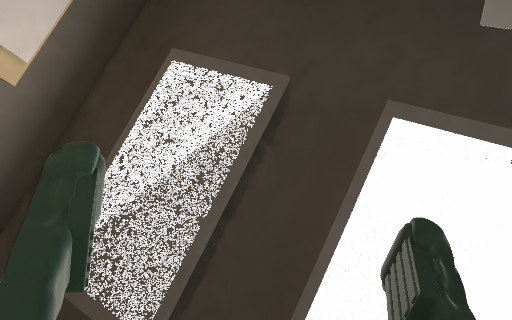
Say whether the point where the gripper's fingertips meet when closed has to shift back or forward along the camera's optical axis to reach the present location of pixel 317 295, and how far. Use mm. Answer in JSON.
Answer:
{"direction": "forward", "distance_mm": 2791}

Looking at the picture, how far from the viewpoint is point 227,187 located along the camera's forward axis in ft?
11.686

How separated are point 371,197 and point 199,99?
81.80 inches

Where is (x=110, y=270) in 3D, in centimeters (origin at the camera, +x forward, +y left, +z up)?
(367.7, 140.3, -106.6)

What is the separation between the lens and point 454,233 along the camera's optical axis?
2753 mm

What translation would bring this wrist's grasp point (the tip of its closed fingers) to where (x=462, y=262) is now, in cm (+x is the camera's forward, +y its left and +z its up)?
(253.3, -144.6, -69.8)

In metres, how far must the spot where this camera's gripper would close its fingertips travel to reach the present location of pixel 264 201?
3.538

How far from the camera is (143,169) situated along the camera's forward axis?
4002mm

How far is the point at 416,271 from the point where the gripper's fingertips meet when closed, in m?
0.055

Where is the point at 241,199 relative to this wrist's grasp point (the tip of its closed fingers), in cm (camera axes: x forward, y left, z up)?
(361.1, 14.1, -36.9)

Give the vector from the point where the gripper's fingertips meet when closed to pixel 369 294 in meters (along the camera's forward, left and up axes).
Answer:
(2.666, -0.835, -0.968)

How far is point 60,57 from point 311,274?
155.25 inches

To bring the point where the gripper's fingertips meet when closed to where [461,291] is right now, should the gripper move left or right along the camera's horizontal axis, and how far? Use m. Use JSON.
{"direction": "right", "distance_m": 0.059}

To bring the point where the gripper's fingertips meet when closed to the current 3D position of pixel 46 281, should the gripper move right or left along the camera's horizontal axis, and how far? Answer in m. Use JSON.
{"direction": "left", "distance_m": 0.041}

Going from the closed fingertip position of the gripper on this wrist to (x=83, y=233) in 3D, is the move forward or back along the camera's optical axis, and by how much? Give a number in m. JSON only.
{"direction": "back", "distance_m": 0.043}

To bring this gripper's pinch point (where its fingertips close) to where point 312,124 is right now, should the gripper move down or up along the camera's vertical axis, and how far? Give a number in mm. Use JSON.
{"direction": "up", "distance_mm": 371}

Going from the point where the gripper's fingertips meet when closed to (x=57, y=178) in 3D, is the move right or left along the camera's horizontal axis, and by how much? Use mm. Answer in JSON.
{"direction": "left", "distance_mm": 54}

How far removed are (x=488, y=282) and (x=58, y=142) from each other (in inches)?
194.45

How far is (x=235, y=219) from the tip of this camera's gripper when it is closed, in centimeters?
360.2

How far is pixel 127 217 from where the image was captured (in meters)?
3.842
